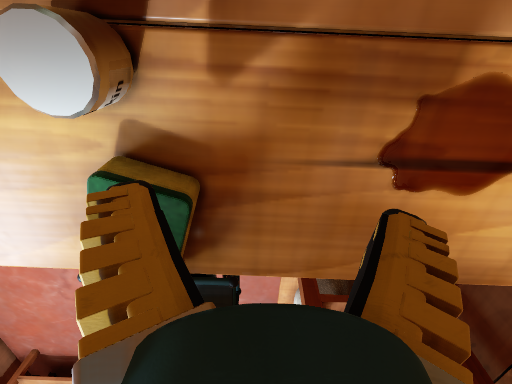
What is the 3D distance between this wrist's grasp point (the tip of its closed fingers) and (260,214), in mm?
87

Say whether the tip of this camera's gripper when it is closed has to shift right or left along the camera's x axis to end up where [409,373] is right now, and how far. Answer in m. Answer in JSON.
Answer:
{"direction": "right", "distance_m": 0.020}

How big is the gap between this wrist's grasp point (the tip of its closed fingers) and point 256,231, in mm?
97

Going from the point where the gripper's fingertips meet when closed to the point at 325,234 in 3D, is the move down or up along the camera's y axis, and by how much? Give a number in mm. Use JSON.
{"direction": "down", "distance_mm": 20}

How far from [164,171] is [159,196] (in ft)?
0.088

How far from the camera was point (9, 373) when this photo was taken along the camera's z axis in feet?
6.351

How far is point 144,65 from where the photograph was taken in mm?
150

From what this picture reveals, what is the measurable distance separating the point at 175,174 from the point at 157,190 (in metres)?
0.025

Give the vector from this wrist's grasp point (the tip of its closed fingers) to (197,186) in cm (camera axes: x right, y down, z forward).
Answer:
(-4.7, -2.0, 6.5)

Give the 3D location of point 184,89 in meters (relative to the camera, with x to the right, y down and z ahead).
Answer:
(-0.044, -0.063, 0.157)

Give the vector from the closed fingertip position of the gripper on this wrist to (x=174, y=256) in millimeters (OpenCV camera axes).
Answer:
(-29, 3, -41)

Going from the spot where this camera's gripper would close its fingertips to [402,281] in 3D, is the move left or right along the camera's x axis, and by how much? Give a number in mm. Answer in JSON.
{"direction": "right", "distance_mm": 39}

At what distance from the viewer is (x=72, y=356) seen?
6.479 feet

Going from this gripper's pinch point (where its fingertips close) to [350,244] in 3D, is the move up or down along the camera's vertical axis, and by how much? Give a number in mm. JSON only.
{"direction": "down", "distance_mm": 29}

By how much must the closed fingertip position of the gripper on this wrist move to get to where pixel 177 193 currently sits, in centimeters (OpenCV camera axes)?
(-5.5, -1.5, 4.5)

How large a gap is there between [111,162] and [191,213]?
6.2 centimetres

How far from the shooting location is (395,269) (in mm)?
79

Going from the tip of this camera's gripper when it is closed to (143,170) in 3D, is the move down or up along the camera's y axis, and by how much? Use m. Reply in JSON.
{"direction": "up", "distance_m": 0.031}

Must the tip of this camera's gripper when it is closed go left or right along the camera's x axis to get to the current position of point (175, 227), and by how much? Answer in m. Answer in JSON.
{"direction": "left", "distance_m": 0.059}

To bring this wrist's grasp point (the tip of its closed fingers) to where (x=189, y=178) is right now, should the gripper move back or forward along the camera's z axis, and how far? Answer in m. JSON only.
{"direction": "forward", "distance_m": 0.064}
